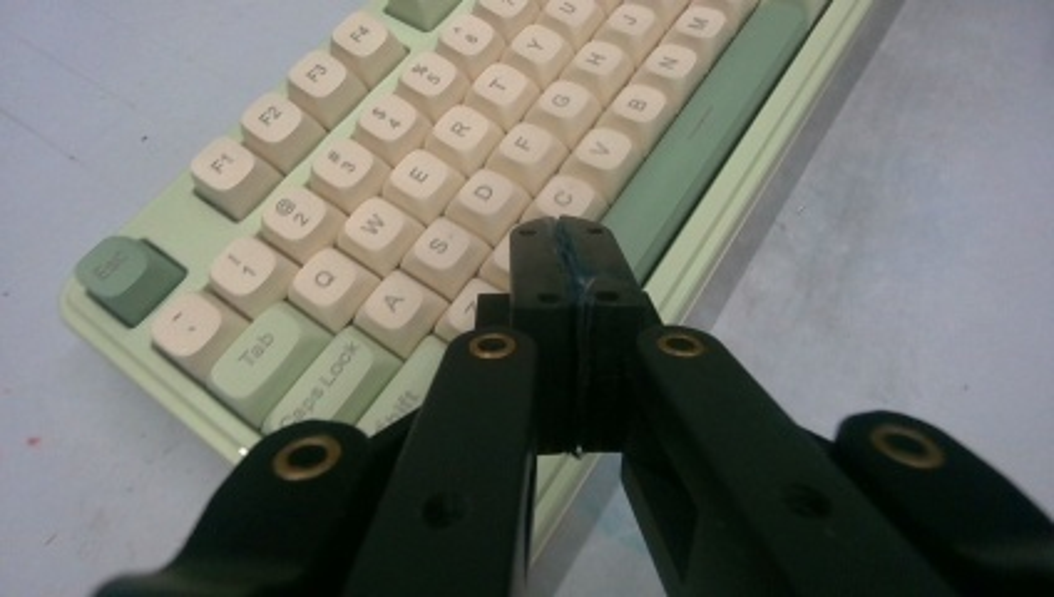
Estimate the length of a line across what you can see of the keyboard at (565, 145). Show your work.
Real size ≈ 23.9 cm
Edges: (74, 327), (848, 41)
Apparent size = sqrt((848 - 74)^2 + (327 - 41)^2) = 825 px
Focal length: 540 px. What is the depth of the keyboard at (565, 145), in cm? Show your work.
Distance from the camera = focal length * real size / apparent size = 540 * 23.9 / 825 = 15.6 cm
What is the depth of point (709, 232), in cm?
14.4
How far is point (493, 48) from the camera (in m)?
0.164
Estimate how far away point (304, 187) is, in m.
0.153
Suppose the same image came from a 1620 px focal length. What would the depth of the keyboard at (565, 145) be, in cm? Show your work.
Distance from the camera = focal length * real size / apparent size = 1620 * 23.9 / 825 = 46.9 cm
